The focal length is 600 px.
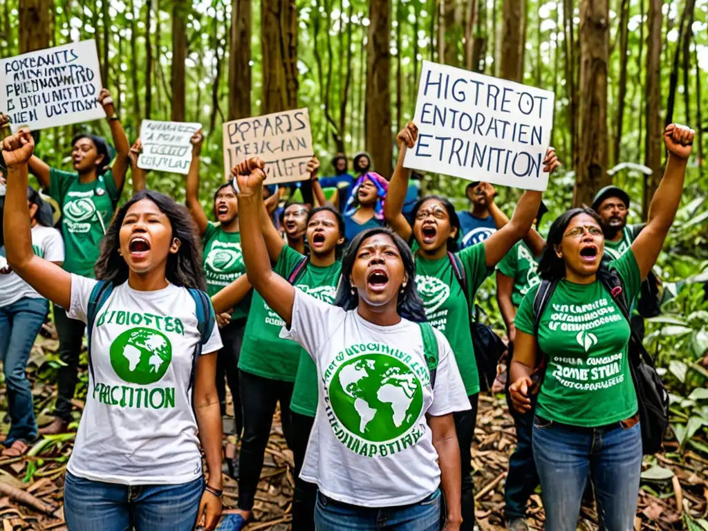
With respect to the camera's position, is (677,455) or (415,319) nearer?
(415,319)

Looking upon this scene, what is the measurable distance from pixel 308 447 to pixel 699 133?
994 cm

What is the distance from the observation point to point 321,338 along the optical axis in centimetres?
239

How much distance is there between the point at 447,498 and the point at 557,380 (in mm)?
868

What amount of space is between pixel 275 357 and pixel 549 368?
5.11ft

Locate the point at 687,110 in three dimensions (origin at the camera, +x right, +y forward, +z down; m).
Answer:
(5.68, 10.27, -2.64)

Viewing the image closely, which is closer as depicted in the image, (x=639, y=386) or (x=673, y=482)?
(x=639, y=386)

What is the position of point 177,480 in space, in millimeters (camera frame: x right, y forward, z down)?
(-647, 2209, 788)

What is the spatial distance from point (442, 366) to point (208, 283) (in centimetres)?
247

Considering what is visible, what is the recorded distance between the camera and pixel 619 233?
4.23 metres

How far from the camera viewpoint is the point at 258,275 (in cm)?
238

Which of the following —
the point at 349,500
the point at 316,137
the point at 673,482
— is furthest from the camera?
the point at 316,137

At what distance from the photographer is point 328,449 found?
2275 mm

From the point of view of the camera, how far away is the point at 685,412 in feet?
17.3

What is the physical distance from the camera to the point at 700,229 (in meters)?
9.89

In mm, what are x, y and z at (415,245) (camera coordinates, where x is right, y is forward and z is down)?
(385, 3750, -122)

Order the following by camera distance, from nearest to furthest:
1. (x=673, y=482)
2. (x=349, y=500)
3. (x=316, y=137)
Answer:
(x=349, y=500), (x=673, y=482), (x=316, y=137)

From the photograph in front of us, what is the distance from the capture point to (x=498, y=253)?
3277 mm

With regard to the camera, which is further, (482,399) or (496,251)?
(482,399)

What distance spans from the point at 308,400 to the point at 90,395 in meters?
1.16

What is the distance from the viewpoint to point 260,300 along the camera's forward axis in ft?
12.0

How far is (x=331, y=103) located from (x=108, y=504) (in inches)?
659

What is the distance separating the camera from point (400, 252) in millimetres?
2523
